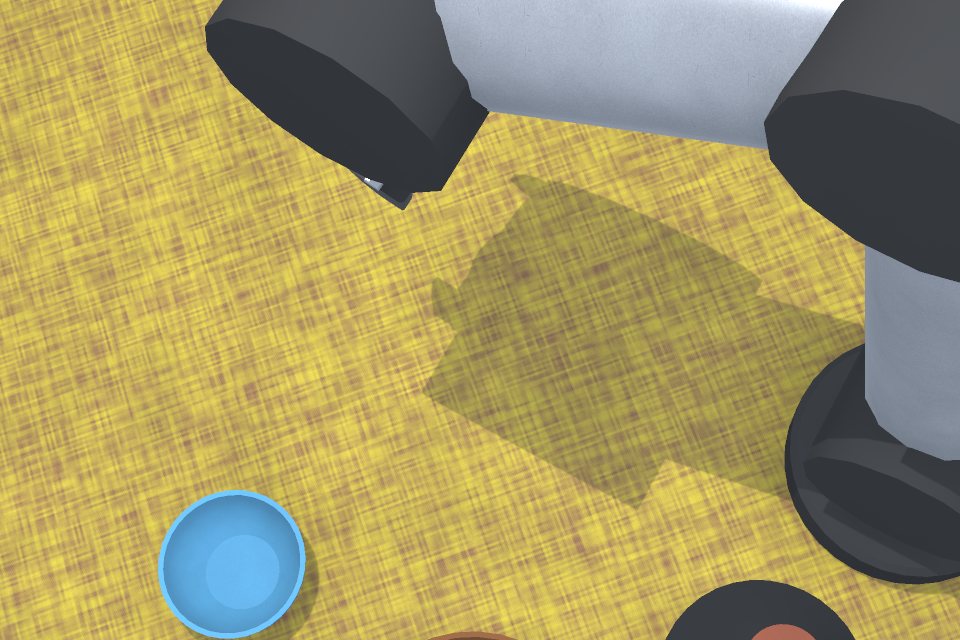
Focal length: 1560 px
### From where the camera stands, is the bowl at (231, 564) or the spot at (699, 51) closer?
spot at (699, 51)

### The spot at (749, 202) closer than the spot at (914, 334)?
no

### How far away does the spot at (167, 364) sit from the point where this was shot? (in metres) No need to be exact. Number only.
0.96

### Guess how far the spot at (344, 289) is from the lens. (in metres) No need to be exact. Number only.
0.97

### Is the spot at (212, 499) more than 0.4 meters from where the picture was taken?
yes

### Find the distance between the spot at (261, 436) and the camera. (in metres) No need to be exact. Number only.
0.94

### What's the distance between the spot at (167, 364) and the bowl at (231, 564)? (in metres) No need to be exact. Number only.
0.13

